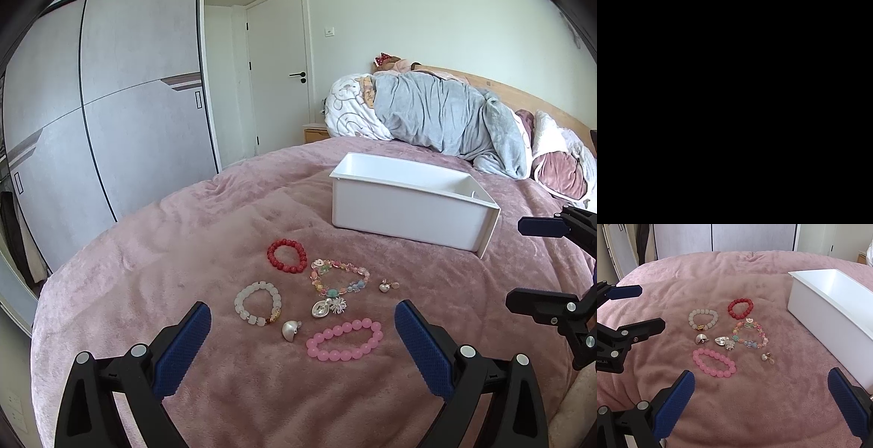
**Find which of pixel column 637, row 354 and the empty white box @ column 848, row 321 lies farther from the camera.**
pixel column 637, row 354

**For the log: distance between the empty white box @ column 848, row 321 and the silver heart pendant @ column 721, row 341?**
approximately 9.2 inches

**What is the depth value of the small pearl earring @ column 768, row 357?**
approximately 11.4 inches

